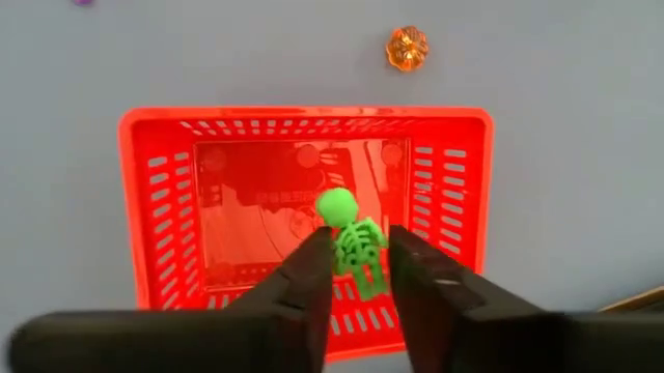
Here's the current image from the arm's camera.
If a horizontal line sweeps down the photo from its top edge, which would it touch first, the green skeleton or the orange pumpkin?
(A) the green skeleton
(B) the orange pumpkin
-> B
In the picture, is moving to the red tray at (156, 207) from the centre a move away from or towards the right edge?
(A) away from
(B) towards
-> A
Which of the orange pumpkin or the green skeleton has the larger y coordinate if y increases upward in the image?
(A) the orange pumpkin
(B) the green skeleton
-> A
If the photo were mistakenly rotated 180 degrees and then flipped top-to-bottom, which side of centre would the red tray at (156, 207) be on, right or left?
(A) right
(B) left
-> A
